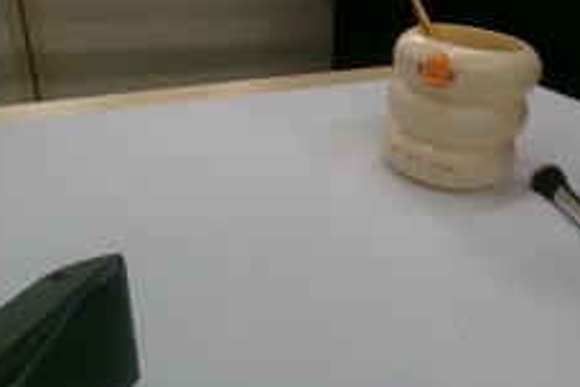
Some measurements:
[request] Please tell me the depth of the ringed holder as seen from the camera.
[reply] 36.4 centimetres
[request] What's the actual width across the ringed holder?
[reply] 9.8 centimetres
